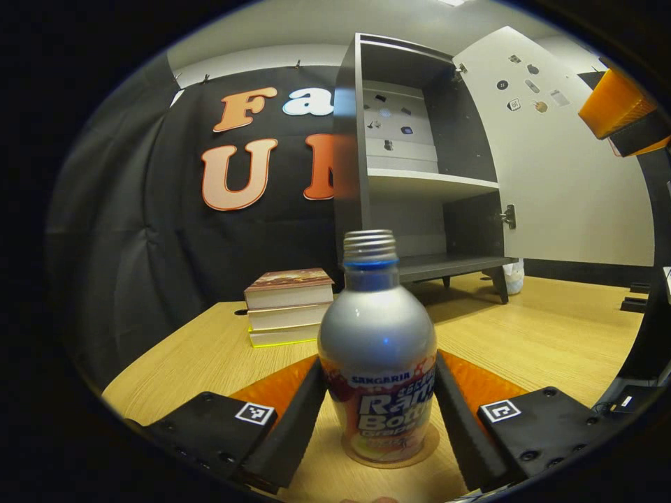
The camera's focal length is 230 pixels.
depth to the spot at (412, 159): 675 millimeters
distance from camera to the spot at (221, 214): 763 millimeters
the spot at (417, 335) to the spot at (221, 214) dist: 847 millimeters
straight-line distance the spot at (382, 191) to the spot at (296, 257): 432 millimeters
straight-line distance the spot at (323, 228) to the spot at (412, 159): 420 millimeters
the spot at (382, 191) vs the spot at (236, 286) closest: the spot at (382, 191)
